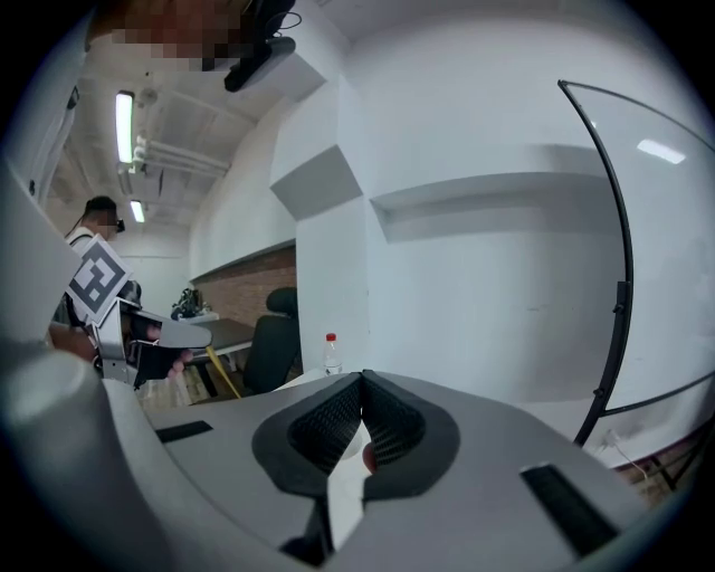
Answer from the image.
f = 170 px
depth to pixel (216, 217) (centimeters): 171.7
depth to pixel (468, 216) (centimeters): 53.7
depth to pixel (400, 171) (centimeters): 51.3
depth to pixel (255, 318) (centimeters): 137.6
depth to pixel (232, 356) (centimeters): 178.6
